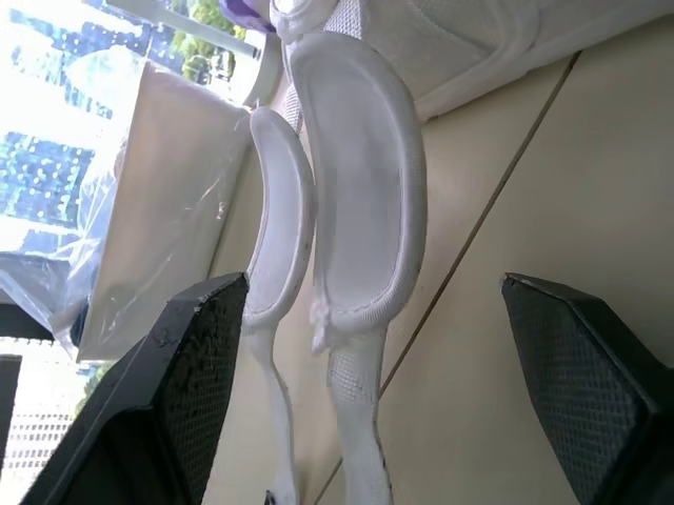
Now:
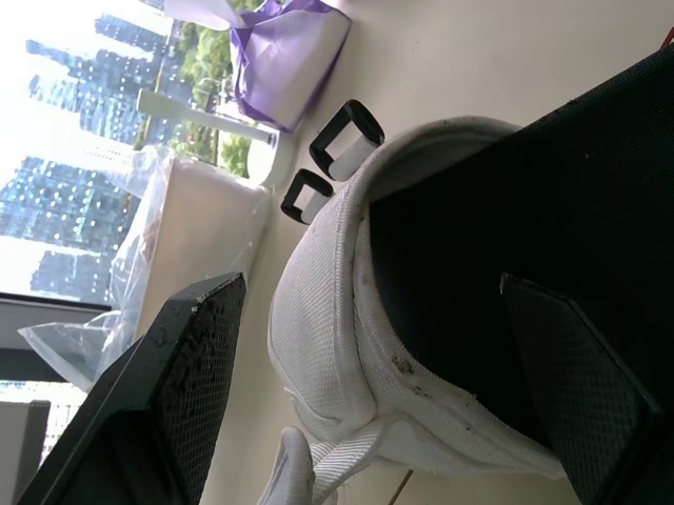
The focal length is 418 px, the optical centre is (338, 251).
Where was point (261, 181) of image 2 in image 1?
[245, 96]
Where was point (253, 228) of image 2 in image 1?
[234, 149]
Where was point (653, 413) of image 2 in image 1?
on the gripper
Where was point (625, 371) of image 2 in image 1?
on the gripper
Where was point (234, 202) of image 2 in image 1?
[214, 117]
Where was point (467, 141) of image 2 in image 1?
out of view
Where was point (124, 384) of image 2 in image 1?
on the gripper
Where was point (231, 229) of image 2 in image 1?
[210, 147]
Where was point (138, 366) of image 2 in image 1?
on the gripper
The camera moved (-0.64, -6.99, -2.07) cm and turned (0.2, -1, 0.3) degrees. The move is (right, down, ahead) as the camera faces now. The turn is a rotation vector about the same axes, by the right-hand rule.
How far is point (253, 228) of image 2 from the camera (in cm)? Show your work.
Match in image 1: (234, 149)
Lens distortion: small
Corrected for the turn = (234, 149) rotated by (-0.2, 1, -0.3) degrees = (241, 151)
Disparity in y = 151 - 228 = -77 px
Pixels from centre = 151 - 251 = -100 px
Depth = (focal length × move down - pixels from centre × move ahead) / disparity = (418 × (-6.99) - (-100) × (-2.07)) / (-77) = (-2921.82 - 207) / (-77) = -3128.82 / (-77) = 40.6 cm
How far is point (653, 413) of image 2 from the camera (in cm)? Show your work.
Match in image 1: it moves with the camera, so can't triangulate
Estimated depth ≈ 5.6 cm
